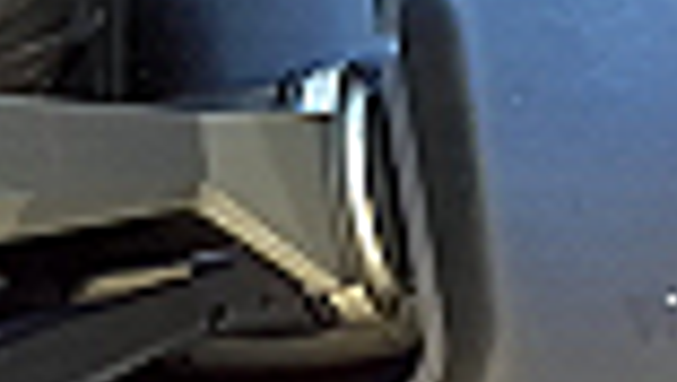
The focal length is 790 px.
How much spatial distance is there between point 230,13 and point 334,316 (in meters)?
0.193

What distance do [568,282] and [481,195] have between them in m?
0.057

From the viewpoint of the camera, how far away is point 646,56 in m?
0.368

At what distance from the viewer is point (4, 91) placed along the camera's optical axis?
13.00 inches

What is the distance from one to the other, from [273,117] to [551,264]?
0.159 meters

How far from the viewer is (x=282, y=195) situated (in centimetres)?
29.3

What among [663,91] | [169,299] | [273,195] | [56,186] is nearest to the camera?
[56,186]

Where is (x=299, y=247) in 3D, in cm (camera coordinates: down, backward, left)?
(2.1, -29.8, 1.5)

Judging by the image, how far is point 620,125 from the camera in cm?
36.9

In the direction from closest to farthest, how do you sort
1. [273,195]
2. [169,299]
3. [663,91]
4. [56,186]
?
[56,186] → [169,299] → [273,195] → [663,91]

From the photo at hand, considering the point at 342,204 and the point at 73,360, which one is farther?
the point at 342,204

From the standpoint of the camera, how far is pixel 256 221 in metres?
0.279

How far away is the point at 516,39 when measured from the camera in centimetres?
38.5

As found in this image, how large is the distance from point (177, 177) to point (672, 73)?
245 millimetres

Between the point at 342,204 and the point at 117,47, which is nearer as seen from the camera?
the point at 342,204

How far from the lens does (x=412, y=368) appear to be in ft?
1.191

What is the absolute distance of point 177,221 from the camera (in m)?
0.279

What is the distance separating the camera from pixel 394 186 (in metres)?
0.358

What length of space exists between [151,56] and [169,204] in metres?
0.268

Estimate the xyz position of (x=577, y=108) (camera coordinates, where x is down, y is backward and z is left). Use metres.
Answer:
(-0.040, -0.374, -0.115)

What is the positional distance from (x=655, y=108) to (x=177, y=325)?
24.5cm

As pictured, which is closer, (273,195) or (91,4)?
(273,195)

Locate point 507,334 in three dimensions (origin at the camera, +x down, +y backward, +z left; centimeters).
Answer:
(6.7, -37.2, -7.9)
